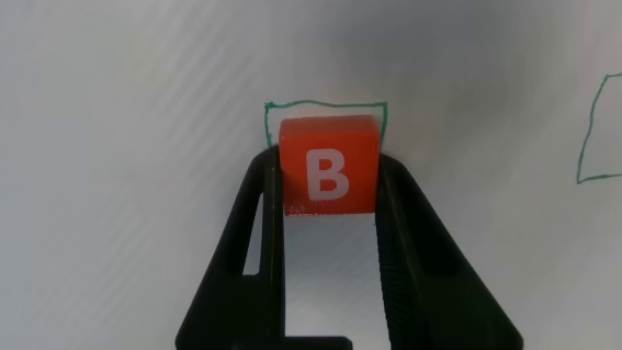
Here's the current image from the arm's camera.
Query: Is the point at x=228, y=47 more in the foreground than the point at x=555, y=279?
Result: Yes.
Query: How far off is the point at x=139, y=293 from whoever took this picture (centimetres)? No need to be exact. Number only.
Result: 15
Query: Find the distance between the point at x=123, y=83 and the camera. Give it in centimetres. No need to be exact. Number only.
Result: 11
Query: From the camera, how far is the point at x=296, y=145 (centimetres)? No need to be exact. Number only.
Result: 11
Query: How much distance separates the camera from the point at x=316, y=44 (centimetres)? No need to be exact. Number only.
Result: 11
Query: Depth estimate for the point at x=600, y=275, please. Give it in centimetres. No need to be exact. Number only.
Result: 16
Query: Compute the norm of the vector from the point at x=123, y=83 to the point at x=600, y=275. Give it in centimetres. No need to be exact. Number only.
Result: 20
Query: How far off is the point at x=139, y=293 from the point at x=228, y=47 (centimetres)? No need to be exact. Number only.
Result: 11
